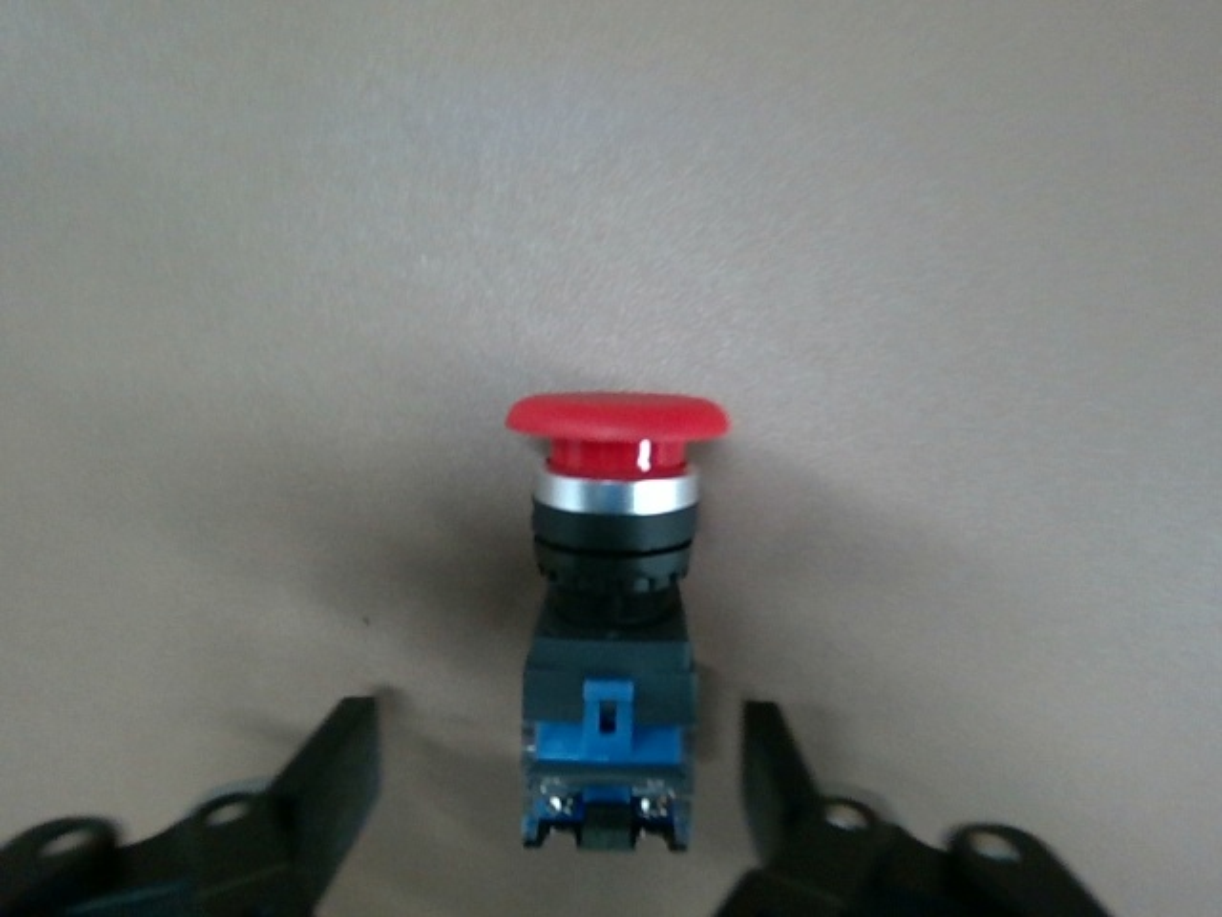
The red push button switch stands 0.035m high.
